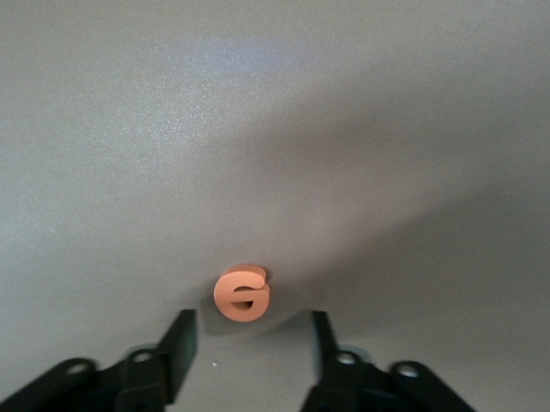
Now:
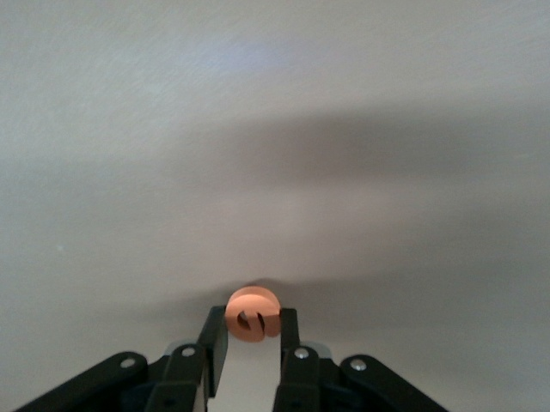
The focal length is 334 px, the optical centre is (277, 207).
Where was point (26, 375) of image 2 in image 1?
hidden
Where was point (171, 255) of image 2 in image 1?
[163, 200]
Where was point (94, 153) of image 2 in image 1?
[56, 114]
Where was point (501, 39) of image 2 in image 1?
out of view
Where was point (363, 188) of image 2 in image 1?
[340, 50]
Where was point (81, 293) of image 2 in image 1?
[88, 275]
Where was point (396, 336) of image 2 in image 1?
[441, 219]
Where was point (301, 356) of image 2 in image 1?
on the gripper
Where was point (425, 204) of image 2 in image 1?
[418, 44]
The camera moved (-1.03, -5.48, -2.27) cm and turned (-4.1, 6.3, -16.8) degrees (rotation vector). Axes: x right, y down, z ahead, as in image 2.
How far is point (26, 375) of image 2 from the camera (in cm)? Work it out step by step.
In image 1: hidden, so can't triangulate
Estimated depth ≈ 19.3 cm
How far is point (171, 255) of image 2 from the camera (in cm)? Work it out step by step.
In image 1: (163, 200)
Lens distortion: small
With the camera's turn undone = (163, 200) rotated by (4.1, -6.3, 16.8) degrees = (131, 135)
Shift in y = 135 − 255 = -120 px
Pixels from centre = 135 − 207 = -72 px
Depth = (focal length × move down − pixels from centre × move ahead) / shift = (334 × (-5.48) − (-72) × (-2.27)) / (-120) = (-1830.32 − 163.44) / (-120) = -1993.76 / (-120) = 16.6 cm
